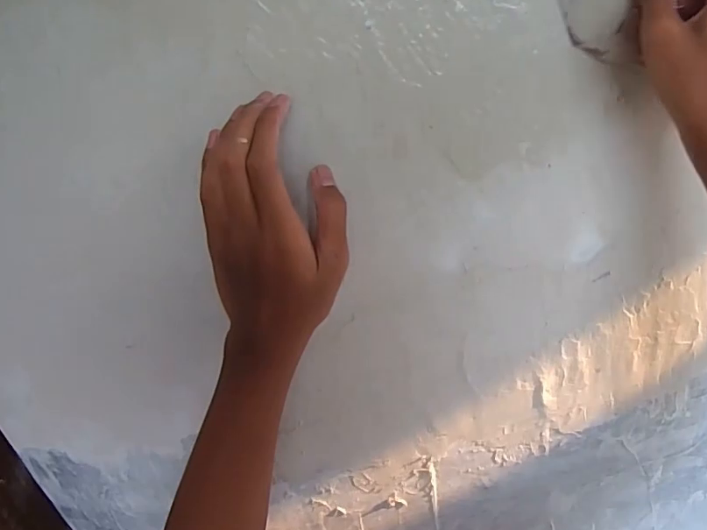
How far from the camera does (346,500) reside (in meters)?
0.469

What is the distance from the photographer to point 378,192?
34.5cm

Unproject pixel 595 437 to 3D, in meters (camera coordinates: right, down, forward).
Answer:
(0.213, 0.162, 0.439)

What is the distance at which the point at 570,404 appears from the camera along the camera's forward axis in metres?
0.419

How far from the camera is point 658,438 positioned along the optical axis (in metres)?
0.441

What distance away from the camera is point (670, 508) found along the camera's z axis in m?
0.495

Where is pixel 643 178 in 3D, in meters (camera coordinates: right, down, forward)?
(0.201, -0.062, 0.335)

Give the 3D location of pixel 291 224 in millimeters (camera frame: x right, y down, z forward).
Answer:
(-36, -23, 310)

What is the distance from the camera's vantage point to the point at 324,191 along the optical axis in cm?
32.8

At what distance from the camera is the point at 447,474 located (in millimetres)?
454

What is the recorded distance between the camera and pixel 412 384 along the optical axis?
16.08 inches

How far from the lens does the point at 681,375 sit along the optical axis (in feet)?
1.339
